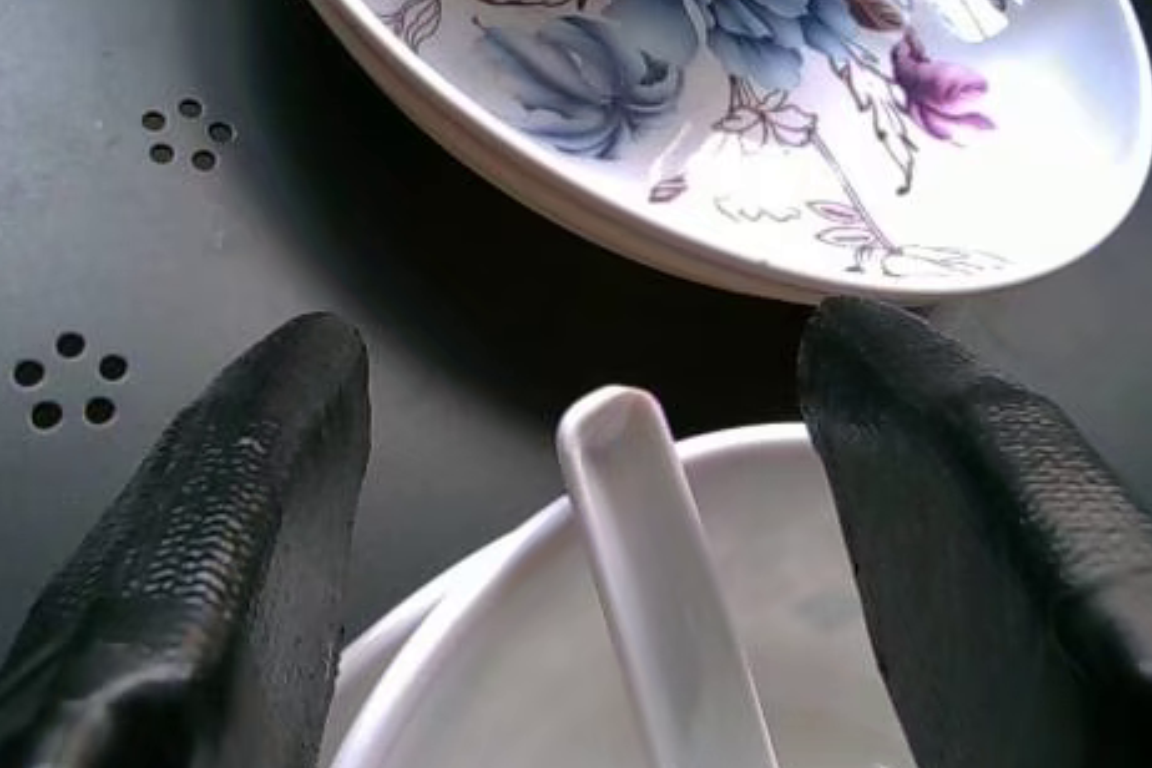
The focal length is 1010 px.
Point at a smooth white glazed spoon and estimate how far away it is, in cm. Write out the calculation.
Pixel: (664, 662)
Edge pixels: (622, 665), (733, 628)
Apparent span = sqrt((733 - 622)^2 + (665 - 628)^2) = 117 px
Actual span ≈ 1.3 cm
Depth = focal length * actual span / apparent span = 1010 * 1.3 / 117 = 11.2 cm
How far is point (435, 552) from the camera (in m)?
0.155
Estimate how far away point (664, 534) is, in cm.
10.9
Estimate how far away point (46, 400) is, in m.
0.148
